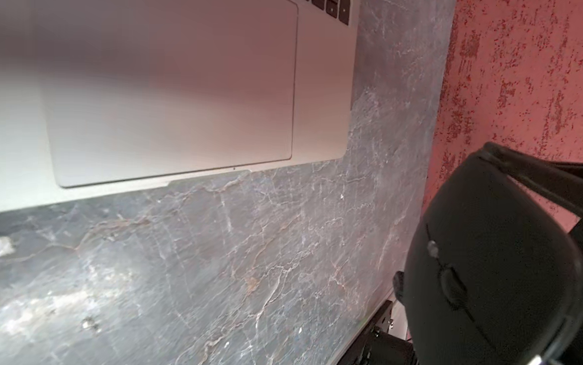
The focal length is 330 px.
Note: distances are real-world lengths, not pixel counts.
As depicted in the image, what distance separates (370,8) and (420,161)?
1.058 feet

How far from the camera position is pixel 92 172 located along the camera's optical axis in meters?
0.13

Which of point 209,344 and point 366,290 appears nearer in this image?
point 209,344

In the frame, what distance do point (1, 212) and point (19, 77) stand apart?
0.131ft

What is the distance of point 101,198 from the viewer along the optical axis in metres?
0.14

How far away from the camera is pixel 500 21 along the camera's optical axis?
1.956 ft

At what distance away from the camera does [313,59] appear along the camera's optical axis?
0.768 feet

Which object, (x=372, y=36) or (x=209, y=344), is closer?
(x=209, y=344)

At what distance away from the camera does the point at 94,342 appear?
143 millimetres

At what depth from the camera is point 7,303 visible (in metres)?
0.12

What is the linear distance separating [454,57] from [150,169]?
65.7 cm

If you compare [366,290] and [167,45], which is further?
[366,290]

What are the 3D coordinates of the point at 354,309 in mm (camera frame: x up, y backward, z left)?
(-154, -413, -82)

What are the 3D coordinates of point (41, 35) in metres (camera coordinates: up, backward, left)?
(0.040, -0.112, 0.073)

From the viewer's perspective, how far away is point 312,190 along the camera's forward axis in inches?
10.97

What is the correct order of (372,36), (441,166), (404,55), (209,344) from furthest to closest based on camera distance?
(441,166) > (404,55) > (372,36) > (209,344)

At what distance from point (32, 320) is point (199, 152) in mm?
87

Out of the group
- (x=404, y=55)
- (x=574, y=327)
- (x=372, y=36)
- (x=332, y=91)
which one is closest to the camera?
(x=574, y=327)

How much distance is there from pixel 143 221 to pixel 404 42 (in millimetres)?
364

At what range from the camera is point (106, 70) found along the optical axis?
0.419 ft

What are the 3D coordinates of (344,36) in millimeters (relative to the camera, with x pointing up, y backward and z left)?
(102, -265, -41)

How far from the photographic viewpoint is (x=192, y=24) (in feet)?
0.51

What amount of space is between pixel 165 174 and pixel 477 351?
0.13 meters
